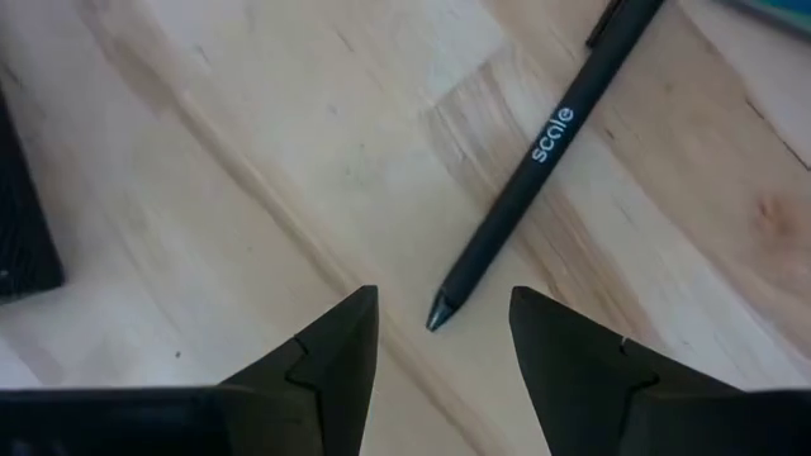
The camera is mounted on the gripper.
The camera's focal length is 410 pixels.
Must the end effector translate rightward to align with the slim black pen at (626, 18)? yes
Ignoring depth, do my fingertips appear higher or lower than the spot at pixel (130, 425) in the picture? higher
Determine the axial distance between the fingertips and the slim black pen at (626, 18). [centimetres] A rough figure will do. 5 centimetres
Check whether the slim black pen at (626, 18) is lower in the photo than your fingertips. no
